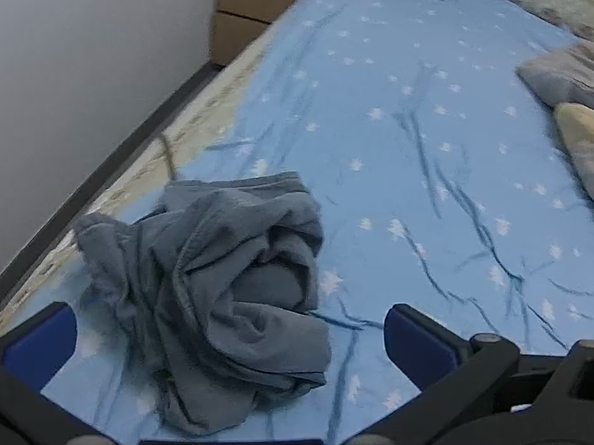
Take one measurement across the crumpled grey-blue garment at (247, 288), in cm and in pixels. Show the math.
True size ≈ 22.3 cm
Edge pixels: (124, 334), (316, 264)
Size in pixels = sqrt((316 - 124)^2 + (334 - 264)^2) = 204 px
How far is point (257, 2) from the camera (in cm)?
168.1
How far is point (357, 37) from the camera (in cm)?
112.6
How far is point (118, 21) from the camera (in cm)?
126.4
